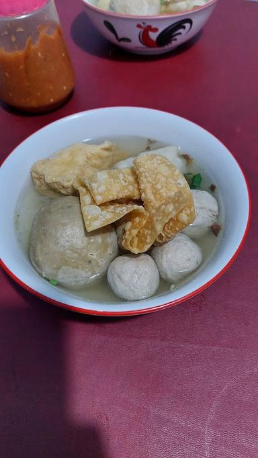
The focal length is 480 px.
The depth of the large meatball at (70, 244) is 12.8 inches.
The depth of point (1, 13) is 14.8 inches.
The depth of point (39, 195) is 15.5 inches.
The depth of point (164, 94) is 19.1 inches.
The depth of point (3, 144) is 17.5 inches.
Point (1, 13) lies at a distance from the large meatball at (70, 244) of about 7.8 inches.
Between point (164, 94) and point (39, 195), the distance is 7.1 inches.
